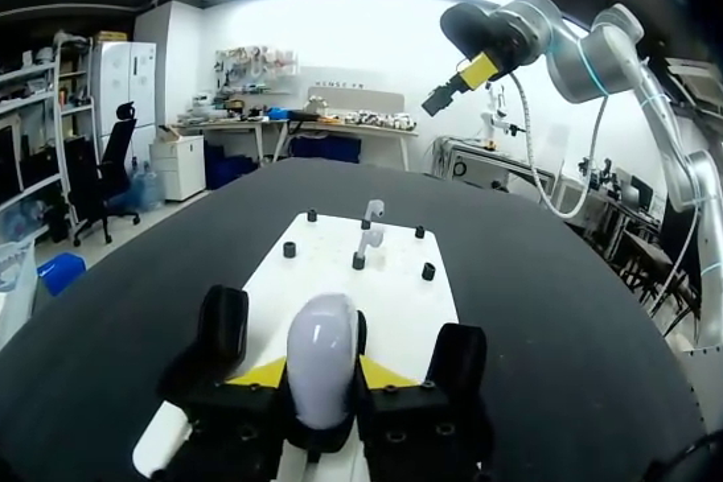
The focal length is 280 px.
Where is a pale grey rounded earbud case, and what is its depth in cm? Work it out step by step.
Pixel: (324, 338)
Opposite edges: (287, 359), (355, 362)
Size in the image = √((355 − 287)² + (362 − 359)²) = 68 px
Actual size ≈ 2.4 cm
Distance from the camera = focal length × actual size / size in the image = 280 × 2.4 / 68 = 9.9 cm
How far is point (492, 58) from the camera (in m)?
0.182
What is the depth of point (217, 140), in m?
3.092
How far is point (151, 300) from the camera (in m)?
0.189
